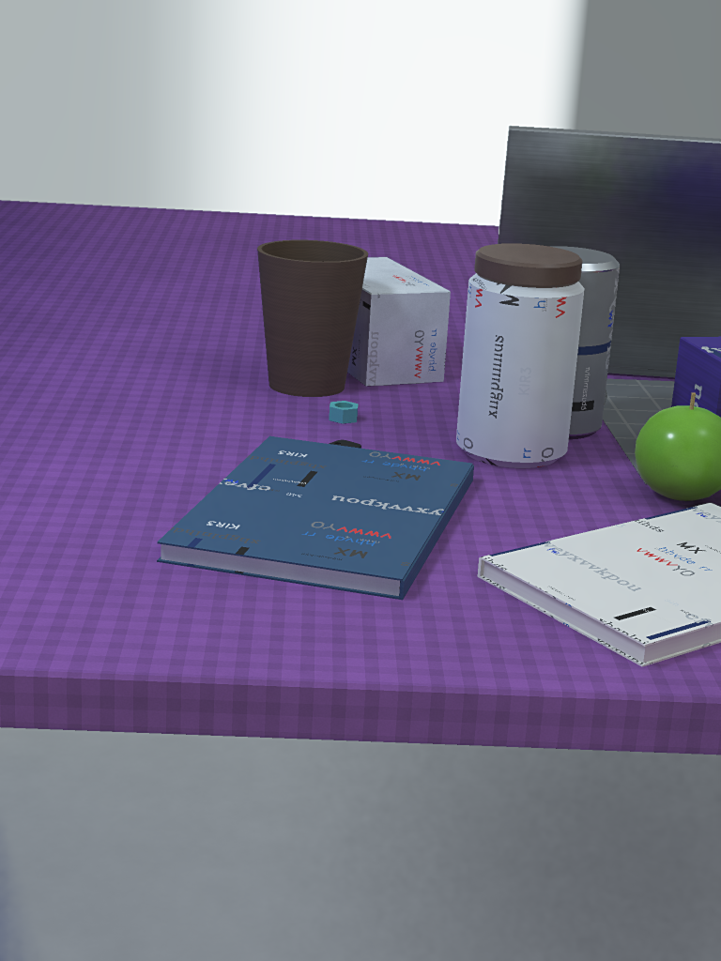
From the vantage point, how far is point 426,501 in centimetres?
90.0

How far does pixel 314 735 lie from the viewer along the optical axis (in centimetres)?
71.1

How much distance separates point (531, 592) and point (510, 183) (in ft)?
1.463

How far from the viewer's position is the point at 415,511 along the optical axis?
2.898ft

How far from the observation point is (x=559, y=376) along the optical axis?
3.226 ft

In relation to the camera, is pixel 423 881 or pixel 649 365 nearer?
pixel 649 365

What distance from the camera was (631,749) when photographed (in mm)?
717

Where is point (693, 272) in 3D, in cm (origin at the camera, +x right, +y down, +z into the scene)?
(25.1, -15.7, 117.5)

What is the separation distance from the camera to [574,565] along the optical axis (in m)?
0.820

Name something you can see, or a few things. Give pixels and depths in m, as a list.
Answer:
- book (626, 583): 0.802 m

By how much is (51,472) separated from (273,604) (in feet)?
0.753

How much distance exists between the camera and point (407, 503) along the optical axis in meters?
0.896

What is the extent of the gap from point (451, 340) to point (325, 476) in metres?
0.404

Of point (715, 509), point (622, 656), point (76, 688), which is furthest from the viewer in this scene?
point (715, 509)

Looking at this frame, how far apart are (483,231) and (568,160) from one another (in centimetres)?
66.1

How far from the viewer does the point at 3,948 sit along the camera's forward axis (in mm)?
1674

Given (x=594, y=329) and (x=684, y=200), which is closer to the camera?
(x=594, y=329)

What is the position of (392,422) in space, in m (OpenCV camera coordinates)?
(0.022, -0.040, 1.079)
